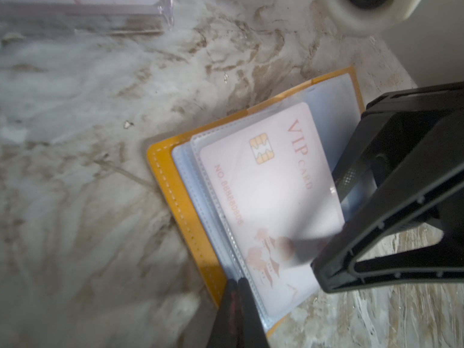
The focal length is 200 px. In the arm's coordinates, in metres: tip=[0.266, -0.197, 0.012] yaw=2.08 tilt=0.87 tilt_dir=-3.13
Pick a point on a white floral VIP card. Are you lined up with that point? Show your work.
White floral VIP card: at (265, 165)
Where the gripper would land if it went straight down: (227, 291)
Gap right in the image ≈ 0.003 m
Gap up in the image ≈ 0.053 m
Image right, in the arm's axes = (cos(yaw), sin(yaw)) = (cos(2.08), sin(2.08)) = (-0.487, 0.873)
Image up, in the arm's axes = (-sin(yaw), cos(yaw)) = (-0.873, -0.487)
Move = gap right · image right + gap up · image up = 0.003 · (-0.487, 0.873) + 0.053 · (-0.873, -0.487) = (-0.048, -0.023) m
New position = tip + move = (0.266, -0.197) + (-0.048, -0.023) = (0.218, -0.220) m
Distance to move = √((-0.048)² + (-0.023)²) = 0.053 m
Lined up (within 0.02 m)? 0.053 ≥ 0.02, so no
